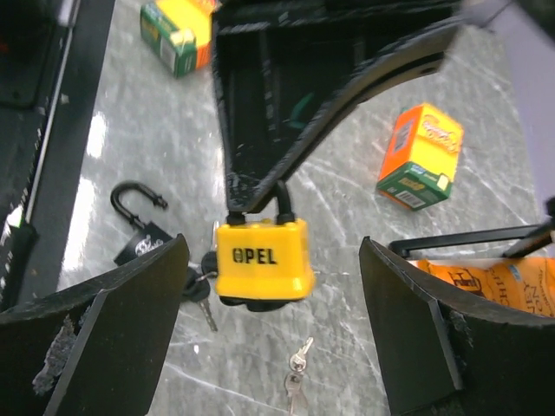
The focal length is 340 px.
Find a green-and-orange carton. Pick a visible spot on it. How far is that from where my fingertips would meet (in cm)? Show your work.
Where the fingertips would meet: pixel (271, 248), depth ≈ 14.9 cm
Green-and-orange carton: pixel (419, 168), depth ≈ 42.8 cm
Ahead = object depth - fingertip depth = 42.8 - 14.9 = 27.9 cm
Right of the fingertips ≈ 17.6 cm
Down from the fingertips ≈ -6.6 cm
Straight-line distance = sqrt(ahead^2 + right^2 + down^2) = sqrt(27.9^2 + 17.6^2 + (-6.6)^2) = 33.6 cm
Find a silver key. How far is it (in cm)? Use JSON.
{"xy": [297, 399], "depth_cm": 36.6}
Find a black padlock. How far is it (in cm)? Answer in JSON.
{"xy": [151, 236], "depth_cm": 33.6}
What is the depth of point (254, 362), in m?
0.361
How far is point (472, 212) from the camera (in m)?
0.534
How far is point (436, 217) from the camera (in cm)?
50.6
